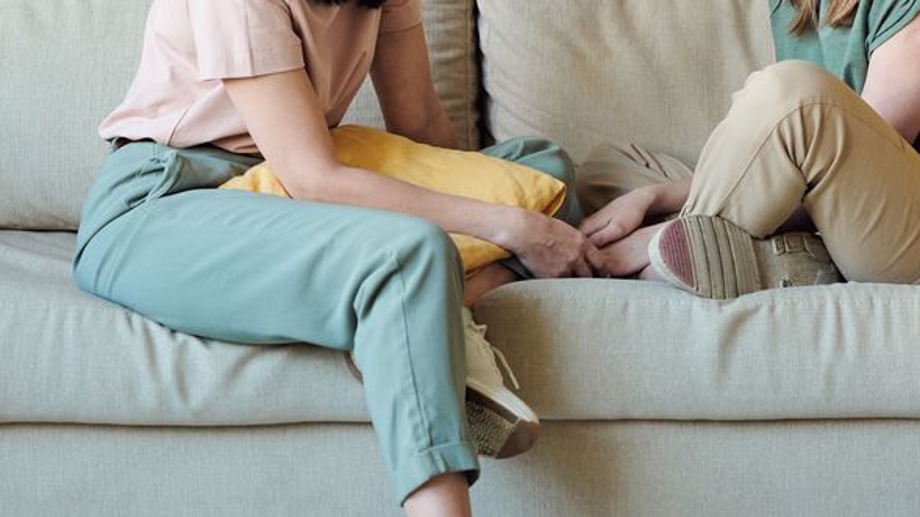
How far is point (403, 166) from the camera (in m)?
2.029
